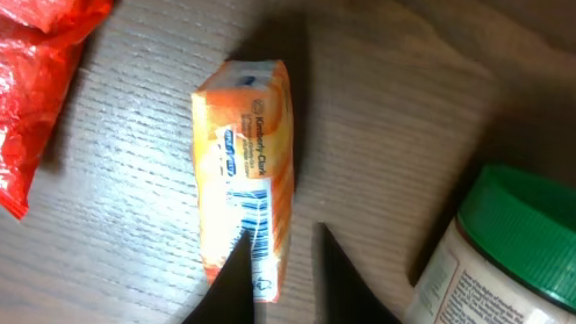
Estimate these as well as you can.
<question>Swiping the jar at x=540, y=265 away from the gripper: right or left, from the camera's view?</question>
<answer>Right.</answer>
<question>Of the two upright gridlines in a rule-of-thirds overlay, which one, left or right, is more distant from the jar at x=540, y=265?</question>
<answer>Left.</answer>
